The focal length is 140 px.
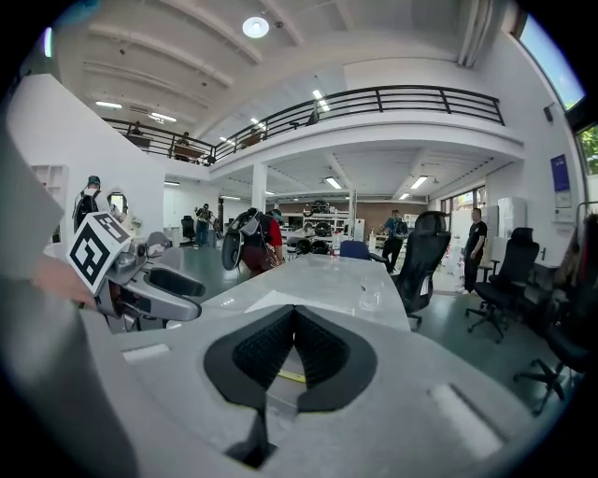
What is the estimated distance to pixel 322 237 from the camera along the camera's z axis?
2.412 m

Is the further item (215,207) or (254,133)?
(215,207)

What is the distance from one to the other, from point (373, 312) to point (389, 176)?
4.537 meters

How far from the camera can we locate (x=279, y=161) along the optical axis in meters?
2.905

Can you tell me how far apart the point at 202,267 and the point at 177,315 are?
3508mm

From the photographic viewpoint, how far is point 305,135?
2290 millimetres

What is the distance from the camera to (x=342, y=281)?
0.681 meters

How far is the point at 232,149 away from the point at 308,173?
2675mm

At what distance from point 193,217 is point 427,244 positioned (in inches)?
254.85

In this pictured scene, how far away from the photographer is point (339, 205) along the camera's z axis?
5431mm

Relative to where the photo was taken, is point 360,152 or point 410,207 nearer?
point 360,152

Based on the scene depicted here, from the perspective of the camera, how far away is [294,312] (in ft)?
0.318

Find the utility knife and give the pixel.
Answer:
(290, 377)

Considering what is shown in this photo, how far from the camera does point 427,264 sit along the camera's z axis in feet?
2.825

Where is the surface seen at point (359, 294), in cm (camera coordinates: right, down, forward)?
(25.7, 24.4, 54.4)

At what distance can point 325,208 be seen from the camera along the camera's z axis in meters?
2.459

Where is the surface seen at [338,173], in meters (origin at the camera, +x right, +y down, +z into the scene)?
(1.123, -1.768, 3.642)

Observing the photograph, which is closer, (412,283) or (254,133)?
(412,283)
